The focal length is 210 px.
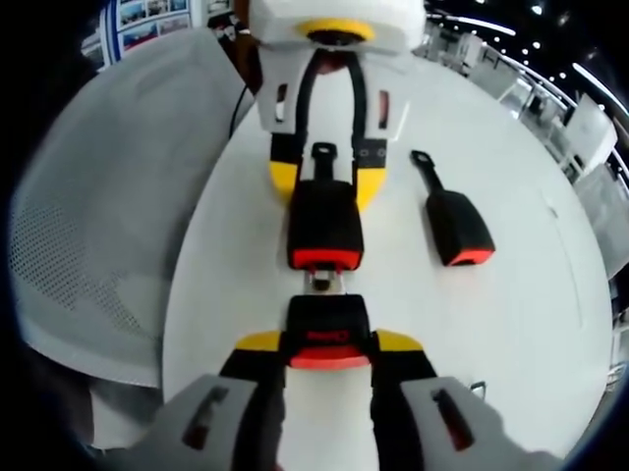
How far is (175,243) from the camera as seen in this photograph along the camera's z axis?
0.172 meters

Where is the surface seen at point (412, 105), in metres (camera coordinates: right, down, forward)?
(0.181, -0.268, 0.322)

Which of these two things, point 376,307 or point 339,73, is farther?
point 339,73

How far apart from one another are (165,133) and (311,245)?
19.5 cm

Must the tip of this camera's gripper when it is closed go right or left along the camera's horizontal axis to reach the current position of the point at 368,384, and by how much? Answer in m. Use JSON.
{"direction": "right", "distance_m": 0.027}

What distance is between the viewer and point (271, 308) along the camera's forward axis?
134 mm

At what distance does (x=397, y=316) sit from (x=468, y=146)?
318mm

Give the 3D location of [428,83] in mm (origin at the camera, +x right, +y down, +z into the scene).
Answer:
(349, -507, 463)

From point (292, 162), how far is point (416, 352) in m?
0.134

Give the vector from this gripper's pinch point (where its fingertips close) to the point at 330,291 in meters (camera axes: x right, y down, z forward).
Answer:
(0.002, -0.027, 0.013)

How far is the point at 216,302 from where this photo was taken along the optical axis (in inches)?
5.23

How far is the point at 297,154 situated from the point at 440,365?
18.4cm

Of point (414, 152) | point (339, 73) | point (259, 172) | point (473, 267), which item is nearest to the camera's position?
point (473, 267)

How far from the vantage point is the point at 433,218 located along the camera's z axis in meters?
0.166

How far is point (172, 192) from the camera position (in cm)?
17.5

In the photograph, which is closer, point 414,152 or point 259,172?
point 259,172

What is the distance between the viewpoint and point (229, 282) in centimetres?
14.1

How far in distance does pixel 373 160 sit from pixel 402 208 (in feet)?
0.228

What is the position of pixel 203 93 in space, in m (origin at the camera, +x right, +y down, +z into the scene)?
(-0.156, -0.196, 0.192)

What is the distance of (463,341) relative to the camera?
0.401ft

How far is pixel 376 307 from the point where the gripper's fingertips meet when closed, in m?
0.040

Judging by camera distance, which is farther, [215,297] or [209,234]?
[209,234]

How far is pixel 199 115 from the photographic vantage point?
197 millimetres

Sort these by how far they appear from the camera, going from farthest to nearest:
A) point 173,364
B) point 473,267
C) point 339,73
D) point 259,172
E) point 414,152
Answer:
point 339,73 > point 414,152 > point 259,172 > point 473,267 > point 173,364

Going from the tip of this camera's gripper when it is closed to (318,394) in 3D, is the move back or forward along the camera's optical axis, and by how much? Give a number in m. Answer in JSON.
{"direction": "back", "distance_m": 0.019}

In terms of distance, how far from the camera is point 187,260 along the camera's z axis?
0.147 m

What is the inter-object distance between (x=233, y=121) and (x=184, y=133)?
0.104 metres
